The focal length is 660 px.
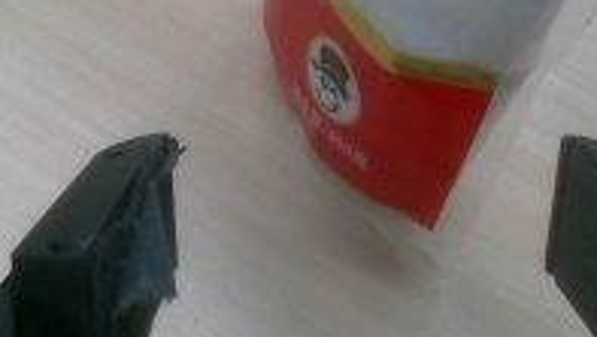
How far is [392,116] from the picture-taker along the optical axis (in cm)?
14.7

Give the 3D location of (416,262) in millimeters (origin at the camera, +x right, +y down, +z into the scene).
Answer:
(32, 25, 178)

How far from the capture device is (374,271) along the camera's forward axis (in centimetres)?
17.5

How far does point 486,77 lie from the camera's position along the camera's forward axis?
127 mm

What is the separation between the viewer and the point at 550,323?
0.173m

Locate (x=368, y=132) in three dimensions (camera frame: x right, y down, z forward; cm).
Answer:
(1.7, -0.9, 15.7)

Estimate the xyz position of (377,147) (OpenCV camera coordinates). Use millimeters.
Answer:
(19, -5, 158)

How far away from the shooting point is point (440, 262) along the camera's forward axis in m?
0.179

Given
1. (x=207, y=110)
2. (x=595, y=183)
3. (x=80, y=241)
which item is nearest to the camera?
(x=80, y=241)

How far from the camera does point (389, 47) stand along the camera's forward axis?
13.4 cm

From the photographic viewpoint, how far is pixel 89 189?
78mm

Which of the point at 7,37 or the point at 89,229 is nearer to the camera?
the point at 89,229

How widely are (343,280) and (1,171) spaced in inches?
3.74

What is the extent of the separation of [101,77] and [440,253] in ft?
0.370

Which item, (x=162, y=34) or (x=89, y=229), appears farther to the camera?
(x=162, y=34)

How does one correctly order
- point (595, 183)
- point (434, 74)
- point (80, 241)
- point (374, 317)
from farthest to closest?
point (374, 317) → point (434, 74) → point (595, 183) → point (80, 241)

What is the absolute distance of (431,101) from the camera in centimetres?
13.7

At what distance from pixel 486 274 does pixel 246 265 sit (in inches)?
2.54

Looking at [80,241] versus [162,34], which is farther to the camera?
[162,34]

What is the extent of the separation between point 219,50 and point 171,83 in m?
0.022

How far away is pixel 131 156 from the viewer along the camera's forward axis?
8.6cm
